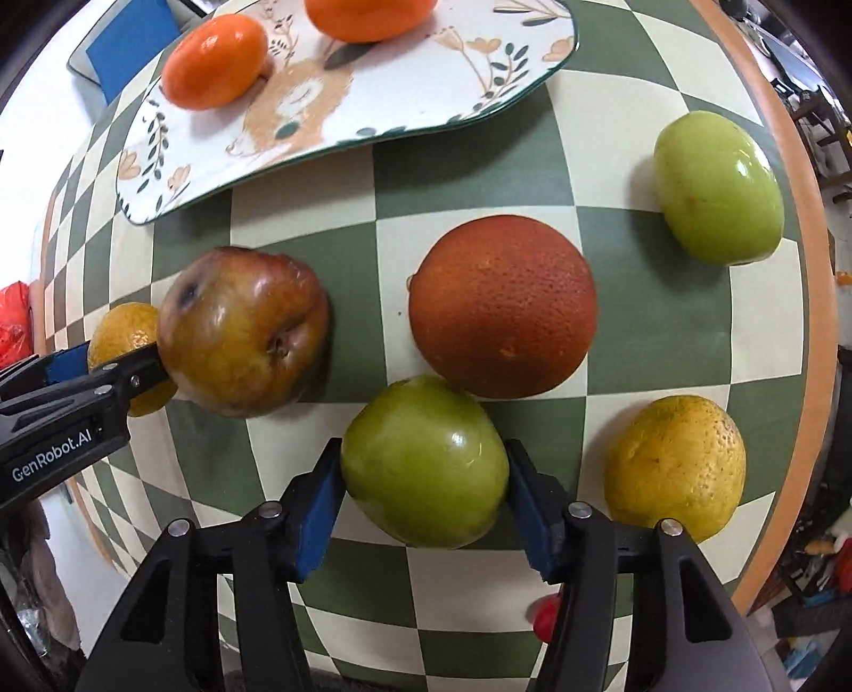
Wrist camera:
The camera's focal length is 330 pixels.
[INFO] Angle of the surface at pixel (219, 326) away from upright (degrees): 63
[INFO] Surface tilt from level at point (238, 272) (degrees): 51
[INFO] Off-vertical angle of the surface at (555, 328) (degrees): 74
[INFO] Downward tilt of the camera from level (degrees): 78
